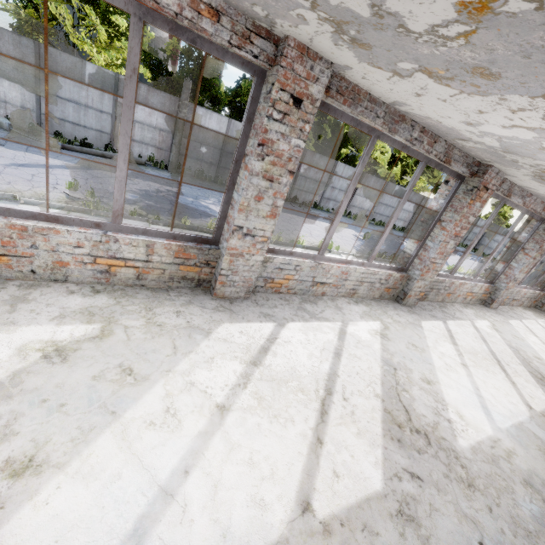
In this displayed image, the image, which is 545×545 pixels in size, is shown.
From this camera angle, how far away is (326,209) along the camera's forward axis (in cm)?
2214

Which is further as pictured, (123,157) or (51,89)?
(51,89)

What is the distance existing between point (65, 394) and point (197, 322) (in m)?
1.49

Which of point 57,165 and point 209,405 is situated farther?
point 57,165

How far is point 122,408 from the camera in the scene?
222cm

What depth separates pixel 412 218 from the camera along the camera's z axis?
27.6m

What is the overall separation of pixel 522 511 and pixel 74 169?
14.2 metres

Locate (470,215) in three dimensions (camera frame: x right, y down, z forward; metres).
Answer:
(4.02, -1.17, 5.53)

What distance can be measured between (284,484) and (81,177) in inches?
463

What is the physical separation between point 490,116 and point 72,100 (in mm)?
17134

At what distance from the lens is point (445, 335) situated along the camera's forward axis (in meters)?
5.64

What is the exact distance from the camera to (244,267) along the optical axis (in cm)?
395

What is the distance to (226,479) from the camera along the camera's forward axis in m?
2.03

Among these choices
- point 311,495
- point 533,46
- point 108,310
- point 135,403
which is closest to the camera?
point 533,46

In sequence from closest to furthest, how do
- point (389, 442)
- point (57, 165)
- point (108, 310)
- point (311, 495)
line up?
point (311, 495) → point (389, 442) → point (108, 310) → point (57, 165)

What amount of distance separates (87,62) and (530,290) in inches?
825

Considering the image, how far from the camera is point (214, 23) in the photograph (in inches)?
101

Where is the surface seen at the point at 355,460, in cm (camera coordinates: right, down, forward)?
(77, 174, 252)

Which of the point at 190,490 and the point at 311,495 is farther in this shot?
the point at 311,495

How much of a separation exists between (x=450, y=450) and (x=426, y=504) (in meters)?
0.87

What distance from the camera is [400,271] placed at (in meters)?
6.13

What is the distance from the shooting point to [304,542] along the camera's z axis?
1.86 metres

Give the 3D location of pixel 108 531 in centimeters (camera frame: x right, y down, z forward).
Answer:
(-96, 152, 159)
